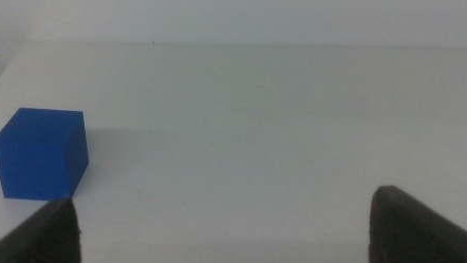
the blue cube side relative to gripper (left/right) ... left
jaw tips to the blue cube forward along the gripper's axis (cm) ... 21.2
